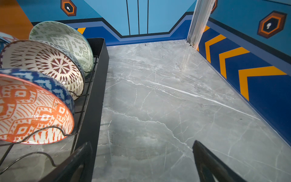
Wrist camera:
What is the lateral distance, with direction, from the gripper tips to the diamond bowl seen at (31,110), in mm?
left by 180
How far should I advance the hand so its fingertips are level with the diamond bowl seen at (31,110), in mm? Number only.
74
